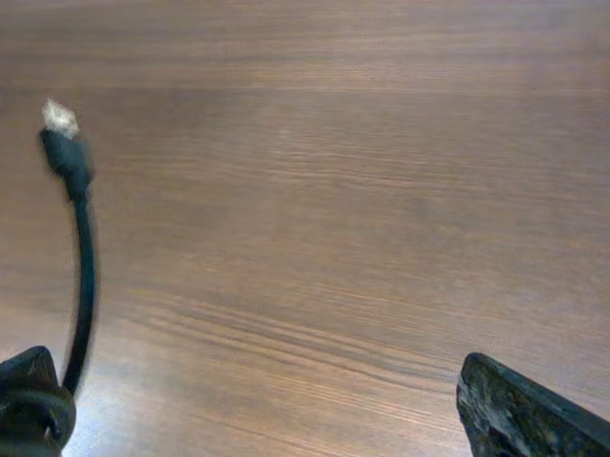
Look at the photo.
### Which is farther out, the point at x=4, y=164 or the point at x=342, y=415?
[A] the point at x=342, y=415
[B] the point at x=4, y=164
B

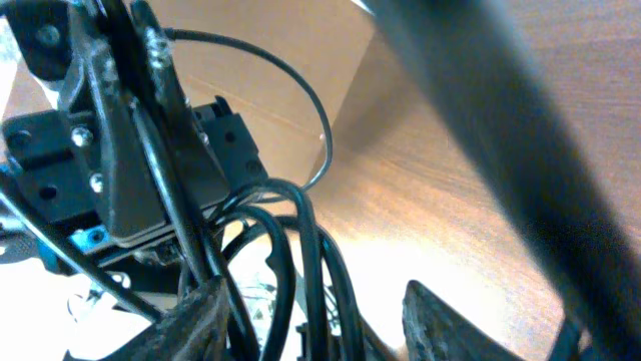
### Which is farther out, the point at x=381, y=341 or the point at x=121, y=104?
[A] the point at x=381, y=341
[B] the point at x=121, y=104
A

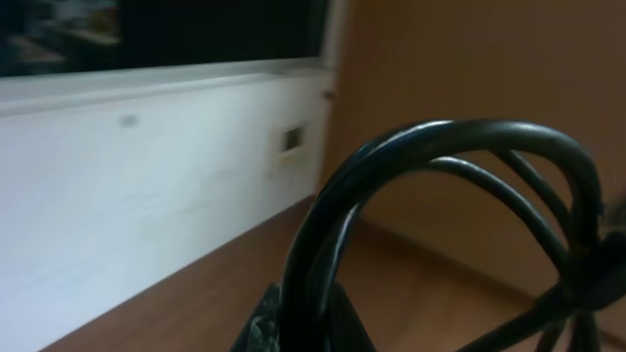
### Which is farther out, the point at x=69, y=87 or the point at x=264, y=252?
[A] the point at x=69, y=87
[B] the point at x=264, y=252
B

